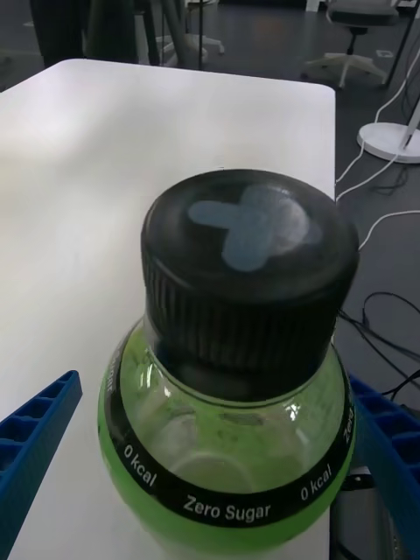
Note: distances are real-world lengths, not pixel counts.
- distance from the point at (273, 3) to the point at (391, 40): 234 cm.
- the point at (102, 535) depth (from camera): 19 cm.
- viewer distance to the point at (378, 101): 262 cm.
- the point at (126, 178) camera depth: 44 cm.
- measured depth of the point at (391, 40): 367 cm.
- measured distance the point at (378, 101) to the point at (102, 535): 317 cm.
